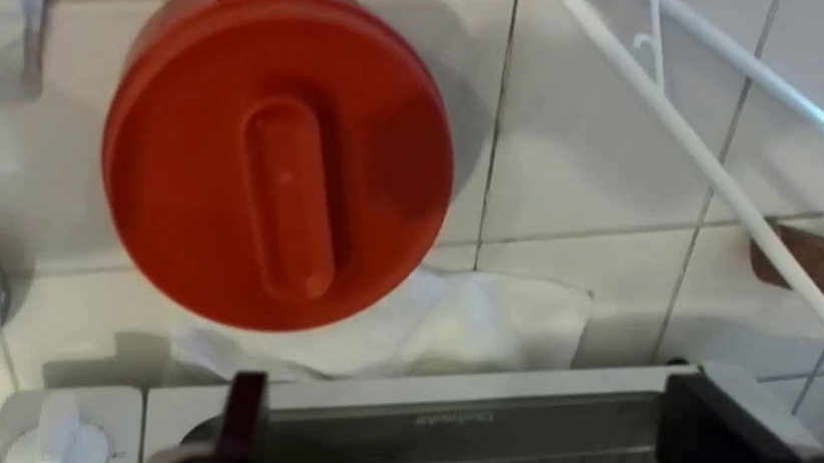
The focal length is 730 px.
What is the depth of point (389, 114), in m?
0.234
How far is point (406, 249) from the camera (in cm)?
26.7
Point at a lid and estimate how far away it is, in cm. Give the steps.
Position in the image: (277, 150)
Edges: (109, 195), (446, 124)
Apparent size = sqrt((446 - 109)^2 + (195 - 124)^2) = 344 px
True size ≈ 11.2 cm
Distance from the camera = focal length * true size / apparent size = 730 * 11.2 / 344 = 23.8 cm
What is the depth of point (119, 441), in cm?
30.8
